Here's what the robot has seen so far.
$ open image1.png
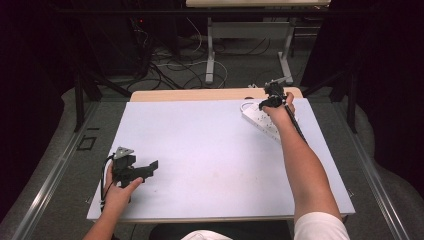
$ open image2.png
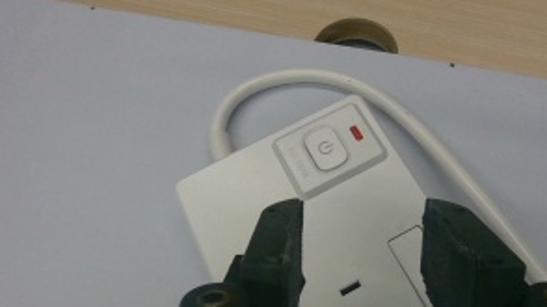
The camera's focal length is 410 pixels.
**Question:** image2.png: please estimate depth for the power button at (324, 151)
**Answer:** 15.8 centimetres.

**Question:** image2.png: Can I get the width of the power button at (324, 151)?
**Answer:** 1.2 centimetres.

